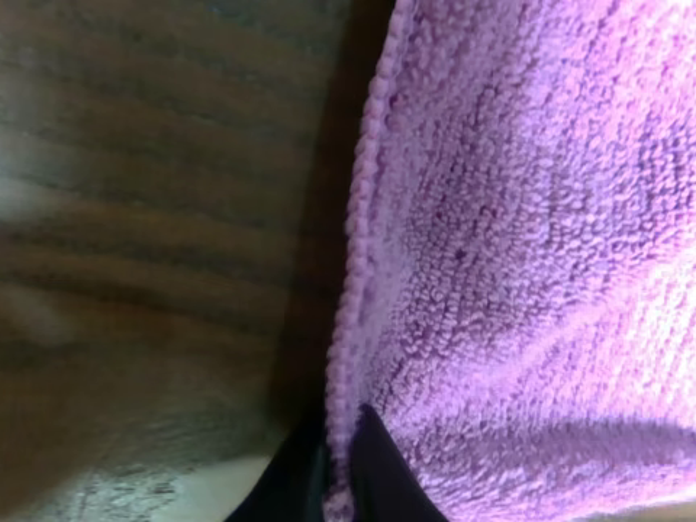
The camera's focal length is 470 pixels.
Operator: Distance of the spot at pixel 695,71 relative to the spot at pixel 50,419, in mm? Digits only.
Robot: 145
Operator: How far does the camera sit from the spot at pixel 308,297, in mm? Digits only.
Robot: 90
Operator: Compute the depth of the spot at pixel 257,408 in camera coordinates. (in mm) Digits only.
Robot: 93
Operator: Tell me the distance between the camera and the spot at pixel 421,39. (in mm) Digits only.
Robot: 80
